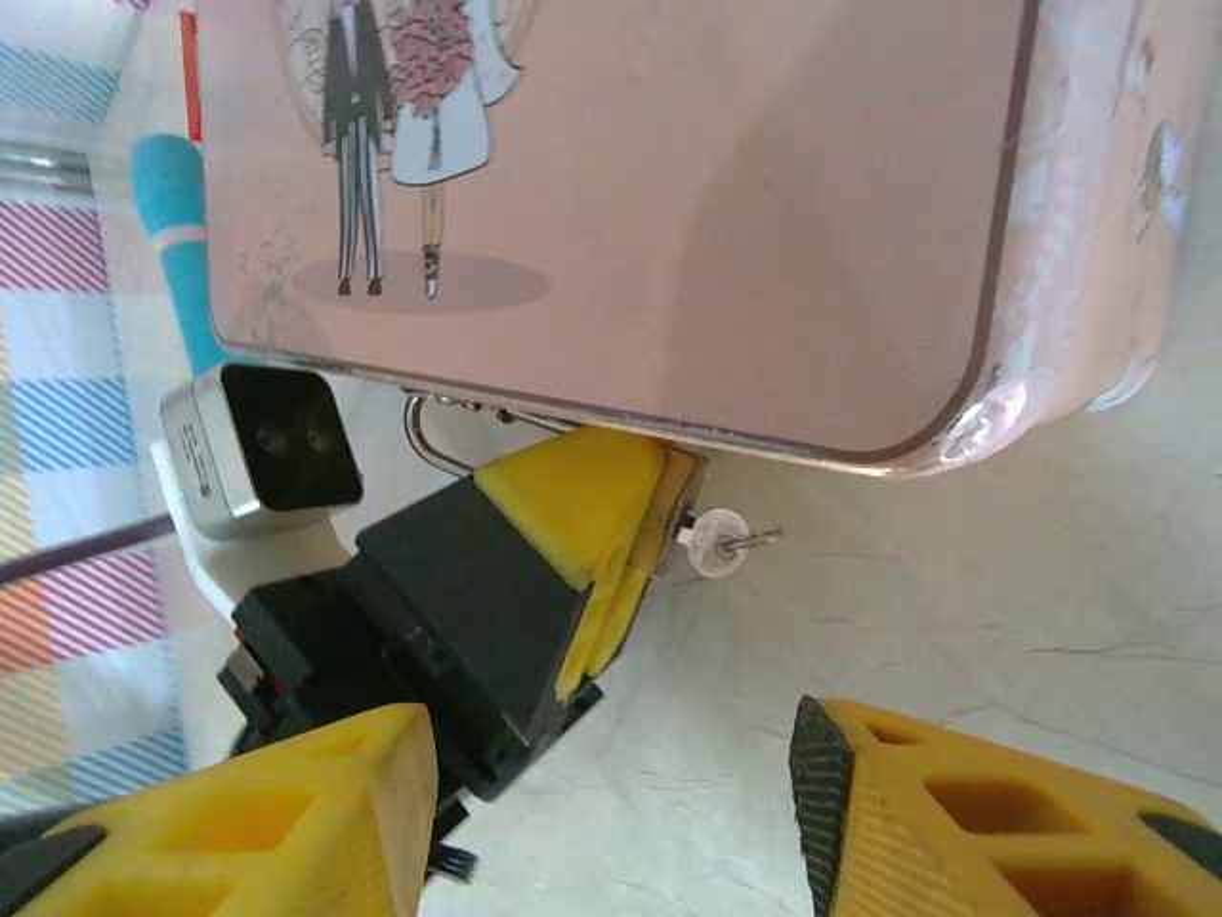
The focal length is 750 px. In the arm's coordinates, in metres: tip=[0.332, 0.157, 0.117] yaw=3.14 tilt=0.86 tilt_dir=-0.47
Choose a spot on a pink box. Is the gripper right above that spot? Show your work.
Pink box: pixel (842, 234)
Where the gripper would land: (959, 576)
Error right in the picture ~ 0.015 m (measured in the arm's xy plane; from this camera angle, the point appears left of the landing spot)
Error up in the picture ~ 0.063 m
Picture right, in the arm's axes = (cos(yaw), sin(yaw)) = (cos(3.14), sin(3.14)) = (-1.000, 0.002)
Picture up, in the arm's axes = (-sin(yaw), cos(yaw)) = (-0.002, -1.000)
Move = error right * picture right + error up * picture up = 0.015 * (-1.000, 0.002) + 0.063 * (-0.002, -1.000) = (-0.015, -0.063) m
Goal = tip + move = (0.332, 0.157) + (-0.015, -0.063) = (0.317, 0.094) m
Length of the move = sqrt((-0.015)**2 + (-0.063)**2) = 0.065 m
Lined up (within 0.02 m)? 0.065 >= 0.02, so no
